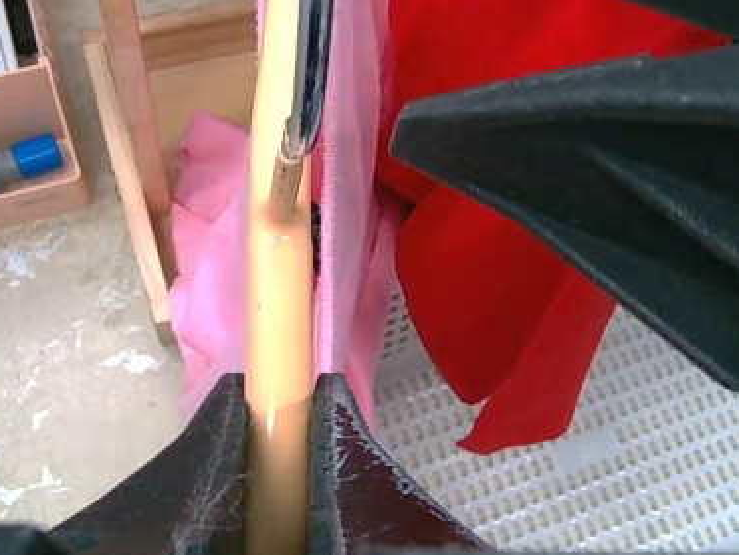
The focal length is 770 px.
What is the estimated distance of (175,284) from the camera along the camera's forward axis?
48.7cm

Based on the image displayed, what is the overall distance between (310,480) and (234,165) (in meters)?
0.47

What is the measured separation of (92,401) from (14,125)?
0.652ft

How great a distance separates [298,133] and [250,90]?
50.3cm

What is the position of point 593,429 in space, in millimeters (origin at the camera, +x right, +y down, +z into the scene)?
(152, 103, 537)

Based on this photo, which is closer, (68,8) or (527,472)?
(527,472)

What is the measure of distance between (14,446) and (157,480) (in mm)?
453

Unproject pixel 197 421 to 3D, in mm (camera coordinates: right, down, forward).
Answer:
(-25, 21, 113)

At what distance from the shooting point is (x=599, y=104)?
0.11 meters

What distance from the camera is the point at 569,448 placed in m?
0.53

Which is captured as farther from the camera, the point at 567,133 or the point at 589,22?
the point at 589,22

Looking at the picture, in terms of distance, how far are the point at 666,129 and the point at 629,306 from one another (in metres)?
0.04

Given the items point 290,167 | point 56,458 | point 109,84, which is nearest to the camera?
point 290,167

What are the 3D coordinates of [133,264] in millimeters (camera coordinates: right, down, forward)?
(-168, -9, 541)

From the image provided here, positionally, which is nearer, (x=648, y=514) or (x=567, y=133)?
(x=567, y=133)

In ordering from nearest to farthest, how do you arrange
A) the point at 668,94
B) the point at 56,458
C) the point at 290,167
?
the point at 668,94 < the point at 290,167 < the point at 56,458

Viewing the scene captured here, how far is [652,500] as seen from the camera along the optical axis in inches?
20.69

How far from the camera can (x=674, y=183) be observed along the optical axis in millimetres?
117

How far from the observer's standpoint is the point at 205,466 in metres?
0.10

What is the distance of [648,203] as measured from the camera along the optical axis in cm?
12.1

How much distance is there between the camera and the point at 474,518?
0.50 meters

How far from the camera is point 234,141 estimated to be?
551 mm

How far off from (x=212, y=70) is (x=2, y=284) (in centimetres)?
22.9
